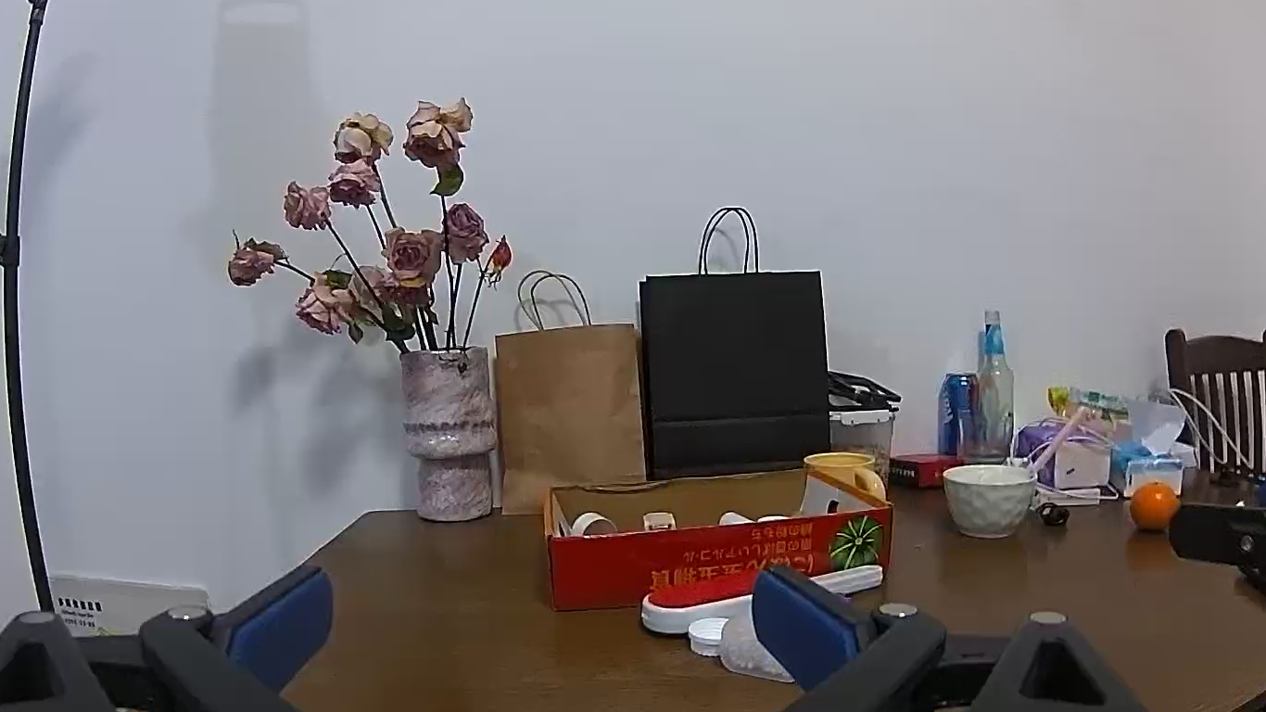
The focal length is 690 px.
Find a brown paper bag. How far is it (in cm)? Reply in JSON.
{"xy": [565, 383], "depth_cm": 100.1}
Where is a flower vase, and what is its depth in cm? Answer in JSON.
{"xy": [447, 387], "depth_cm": 94.6}
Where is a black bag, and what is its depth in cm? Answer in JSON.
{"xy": [730, 346], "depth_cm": 93.2}
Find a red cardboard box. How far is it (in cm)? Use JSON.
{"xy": [838, 526], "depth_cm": 59.7}
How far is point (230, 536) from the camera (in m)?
1.121
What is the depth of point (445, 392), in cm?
94.6
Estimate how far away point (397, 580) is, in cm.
71.9
